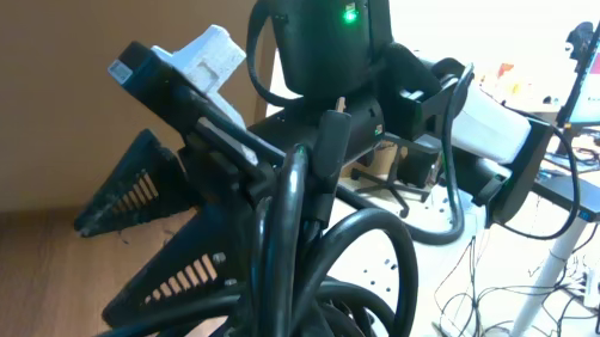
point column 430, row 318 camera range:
66.6 in
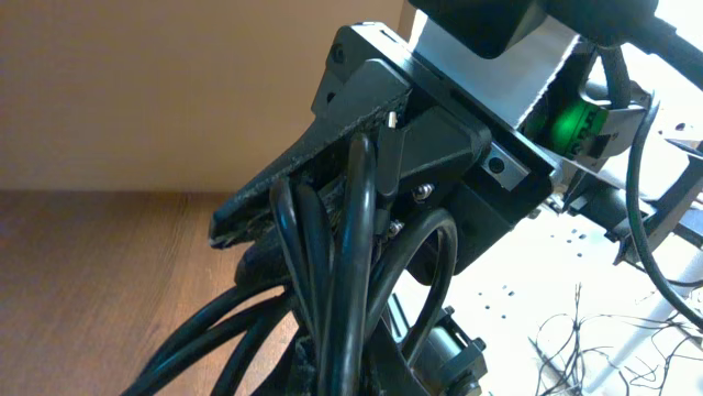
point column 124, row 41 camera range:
25.8 in
